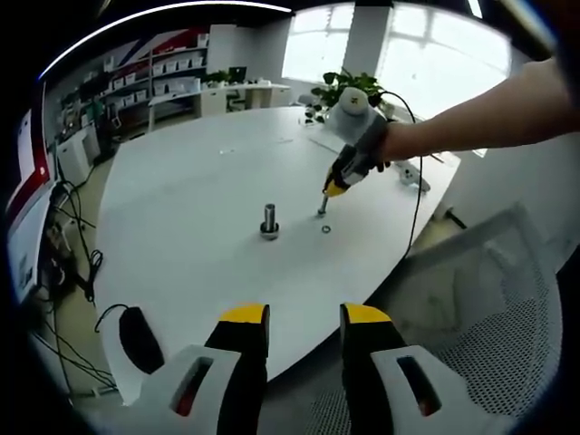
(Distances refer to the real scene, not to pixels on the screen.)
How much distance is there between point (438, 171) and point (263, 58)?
5.067m

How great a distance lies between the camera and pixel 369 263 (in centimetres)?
34.5

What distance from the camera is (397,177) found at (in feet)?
2.117

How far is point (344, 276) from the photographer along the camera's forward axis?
0.317 meters

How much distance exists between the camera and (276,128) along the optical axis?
0.829 meters

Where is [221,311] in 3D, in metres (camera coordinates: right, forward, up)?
(-0.117, 0.242, -0.133)

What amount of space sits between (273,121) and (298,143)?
0.316 metres

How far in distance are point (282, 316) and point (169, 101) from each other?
584.7 centimetres

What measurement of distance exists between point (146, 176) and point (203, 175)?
219mm

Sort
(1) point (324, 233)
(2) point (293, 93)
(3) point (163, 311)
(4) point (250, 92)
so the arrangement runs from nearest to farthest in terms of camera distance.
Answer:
(3) point (163, 311), (1) point (324, 233), (4) point (250, 92), (2) point (293, 93)

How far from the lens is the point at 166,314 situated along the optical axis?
0.703 ft

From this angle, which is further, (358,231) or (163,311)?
(358,231)

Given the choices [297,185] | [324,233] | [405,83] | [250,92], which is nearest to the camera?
[324,233]

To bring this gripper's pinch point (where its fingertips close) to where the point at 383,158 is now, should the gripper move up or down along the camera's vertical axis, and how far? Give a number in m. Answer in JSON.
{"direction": "up", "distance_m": 0.144}

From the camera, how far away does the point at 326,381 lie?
0.639ft

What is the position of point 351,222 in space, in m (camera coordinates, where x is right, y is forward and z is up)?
(0.111, 0.420, -0.004)

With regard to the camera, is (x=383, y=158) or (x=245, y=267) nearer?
(x=383, y=158)

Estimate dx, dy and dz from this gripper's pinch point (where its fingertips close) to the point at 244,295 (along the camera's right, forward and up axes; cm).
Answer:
(-8.4, 14.3, -6.4)

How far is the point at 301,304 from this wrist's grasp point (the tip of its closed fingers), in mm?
166

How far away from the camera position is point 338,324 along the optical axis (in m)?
0.254

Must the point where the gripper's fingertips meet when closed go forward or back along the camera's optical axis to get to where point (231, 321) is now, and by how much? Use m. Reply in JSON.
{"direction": "back", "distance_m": 0.042}

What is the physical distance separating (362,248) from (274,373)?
27.8 cm

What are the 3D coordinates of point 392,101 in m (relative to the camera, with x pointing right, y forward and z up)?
(1.312, 2.138, 1.713)

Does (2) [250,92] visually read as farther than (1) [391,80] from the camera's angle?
Yes

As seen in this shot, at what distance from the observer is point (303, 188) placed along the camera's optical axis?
484 mm

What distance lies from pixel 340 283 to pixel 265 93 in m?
3.698

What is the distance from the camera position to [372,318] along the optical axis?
84 mm
